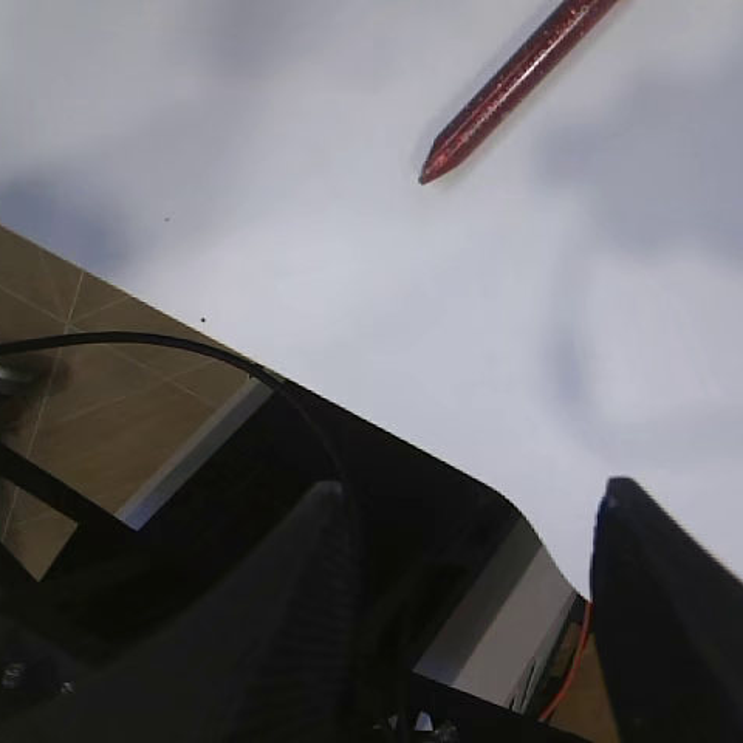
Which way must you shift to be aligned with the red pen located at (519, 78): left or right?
Compared with the jaws, the red pen located at (519, 78) is off to the right.
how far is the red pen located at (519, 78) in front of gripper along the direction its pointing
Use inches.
Depth-wise, along the approach, the red pen located at (519, 78) lies in front of the fingers by 8.0 inches.
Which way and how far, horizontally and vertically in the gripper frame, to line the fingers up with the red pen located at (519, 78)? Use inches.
To line the gripper up with the red pen located at (519, 78) in its own frame, it should move 0.9 inches to the right and 1.8 inches up.
